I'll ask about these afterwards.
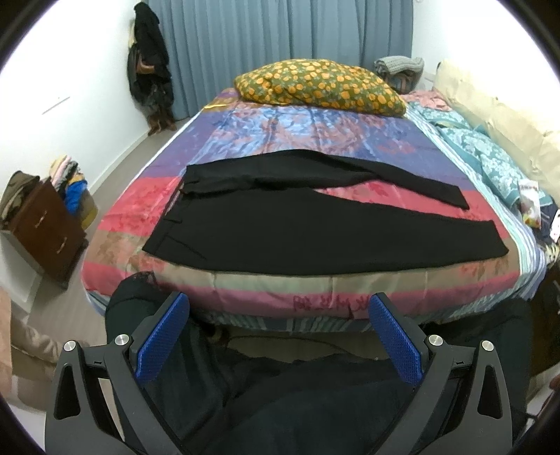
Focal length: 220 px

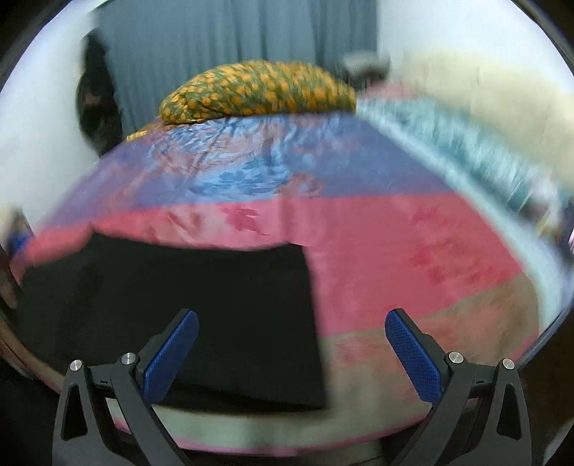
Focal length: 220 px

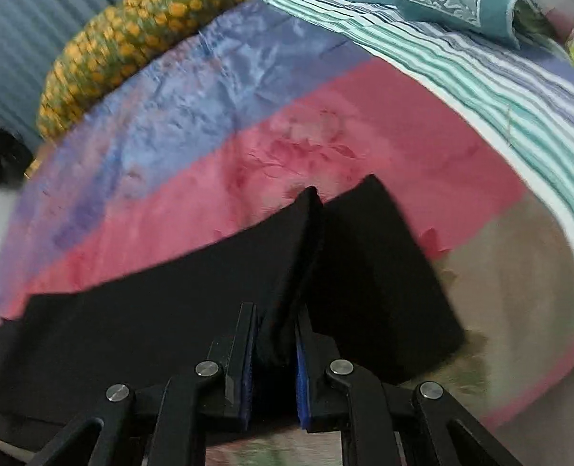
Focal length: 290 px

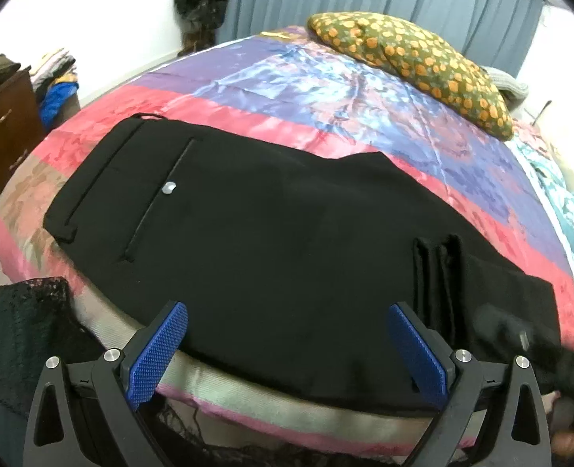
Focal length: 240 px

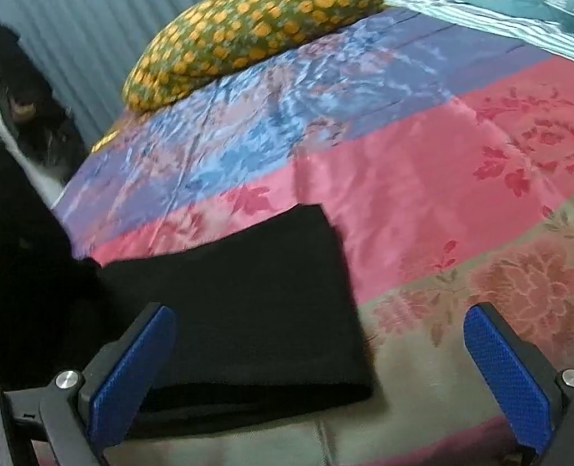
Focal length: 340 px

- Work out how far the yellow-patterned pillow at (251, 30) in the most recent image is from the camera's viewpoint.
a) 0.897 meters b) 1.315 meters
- a
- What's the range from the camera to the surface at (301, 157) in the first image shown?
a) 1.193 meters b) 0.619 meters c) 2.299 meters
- b
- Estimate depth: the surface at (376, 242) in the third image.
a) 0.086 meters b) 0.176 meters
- b
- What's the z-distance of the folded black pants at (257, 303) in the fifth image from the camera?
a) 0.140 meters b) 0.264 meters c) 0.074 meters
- b
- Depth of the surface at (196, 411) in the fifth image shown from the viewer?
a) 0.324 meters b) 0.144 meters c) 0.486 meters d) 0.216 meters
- d
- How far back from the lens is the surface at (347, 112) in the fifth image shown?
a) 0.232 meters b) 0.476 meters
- b
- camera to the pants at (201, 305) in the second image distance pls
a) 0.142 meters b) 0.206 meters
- b
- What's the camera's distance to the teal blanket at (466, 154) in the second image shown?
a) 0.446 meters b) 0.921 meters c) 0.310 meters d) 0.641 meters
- a
